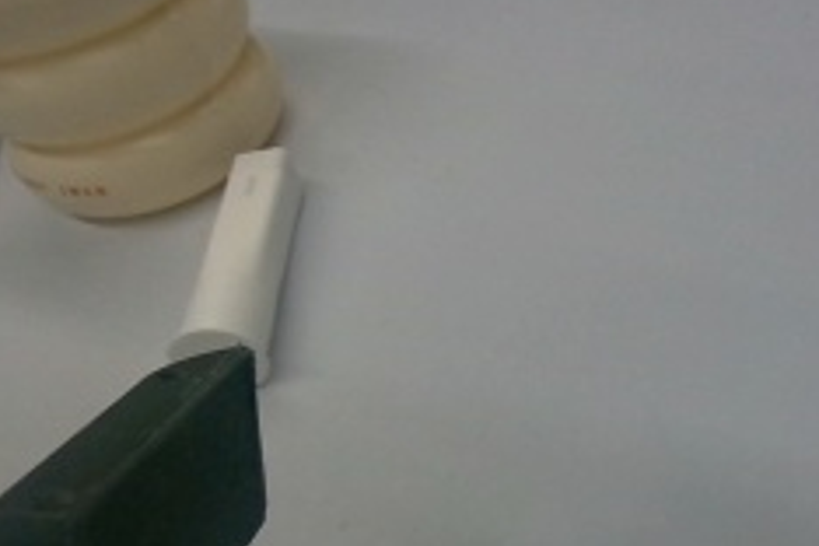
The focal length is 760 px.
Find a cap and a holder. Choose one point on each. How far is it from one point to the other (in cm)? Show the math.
Cap: at (243, 257), depth: about 22.3 cm
Holder: at (89, 75), depth: about 23.0 cm
Difference in the image plane: about 7.6 cm
Depth difference = 23.0 - 22.3 = 0.7 cm
Straight-line distance = sqrt(difference in the image plane^2 + depth difference^2) = sqrt(7.6^2 + 0.7^2) = 7.6 cm
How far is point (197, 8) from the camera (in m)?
0.243
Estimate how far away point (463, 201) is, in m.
0.257
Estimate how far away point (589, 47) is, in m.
0.306
